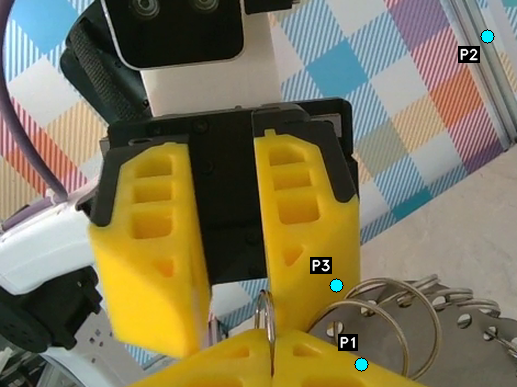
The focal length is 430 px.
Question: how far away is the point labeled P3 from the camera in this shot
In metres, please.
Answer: 0.105

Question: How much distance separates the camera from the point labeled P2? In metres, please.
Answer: 0.757

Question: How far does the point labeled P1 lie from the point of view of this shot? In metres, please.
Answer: 0.074

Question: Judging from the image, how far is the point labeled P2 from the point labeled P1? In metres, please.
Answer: 0.847

